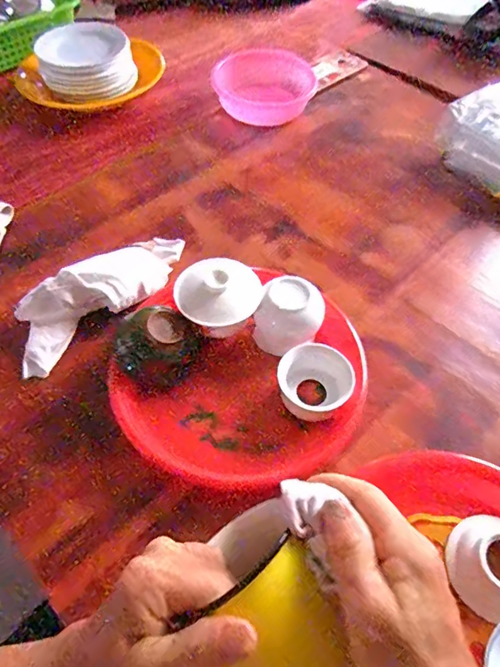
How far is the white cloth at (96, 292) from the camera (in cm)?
54.6
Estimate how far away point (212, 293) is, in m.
0.47
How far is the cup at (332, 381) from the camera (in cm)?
47.8
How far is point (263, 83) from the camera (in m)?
0.79
